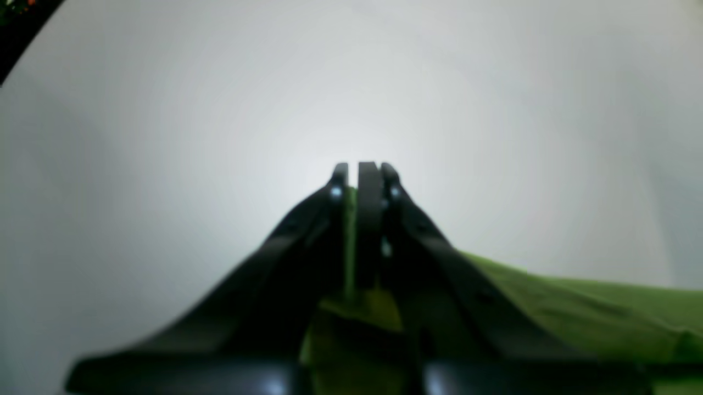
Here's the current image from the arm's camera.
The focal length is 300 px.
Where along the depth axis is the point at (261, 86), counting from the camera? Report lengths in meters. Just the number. 0.264
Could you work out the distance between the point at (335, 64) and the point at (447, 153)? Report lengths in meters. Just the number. 0.134
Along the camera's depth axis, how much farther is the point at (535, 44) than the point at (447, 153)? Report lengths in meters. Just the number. 0.051
